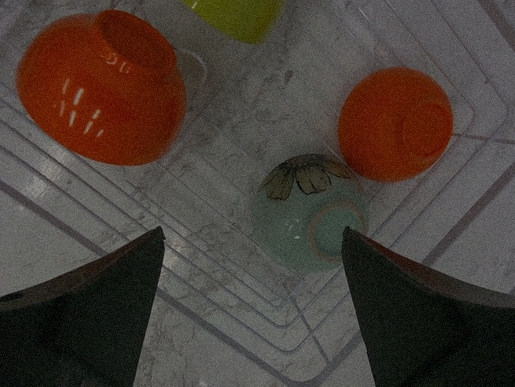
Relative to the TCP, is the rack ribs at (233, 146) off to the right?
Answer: No.
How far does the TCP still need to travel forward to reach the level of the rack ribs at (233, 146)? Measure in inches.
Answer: ~6.4 in.
